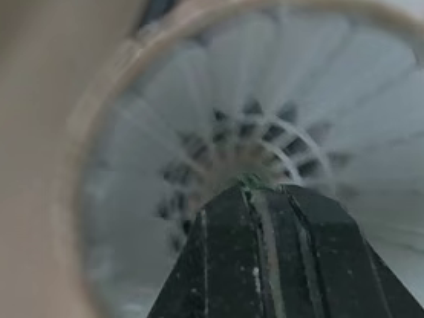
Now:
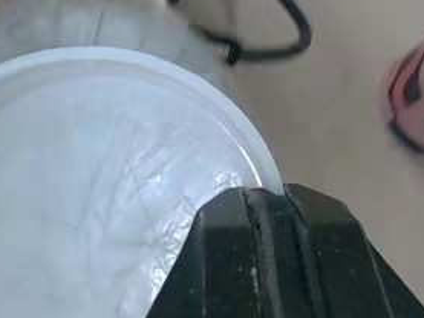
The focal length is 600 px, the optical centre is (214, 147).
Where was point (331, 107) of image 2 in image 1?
out of view
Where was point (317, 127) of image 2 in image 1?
out of view
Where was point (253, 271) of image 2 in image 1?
on the gripper
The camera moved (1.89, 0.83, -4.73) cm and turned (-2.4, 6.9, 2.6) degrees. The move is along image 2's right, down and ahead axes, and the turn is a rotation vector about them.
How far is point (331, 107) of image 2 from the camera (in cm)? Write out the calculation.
Same point in image 1: out of view, so can't triangulate
Depth by eye: about 33.5 cm
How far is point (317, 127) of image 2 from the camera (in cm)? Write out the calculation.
Same point in image 1: out of view, so can't triangulate
Depth by eye: about 32.7 cm
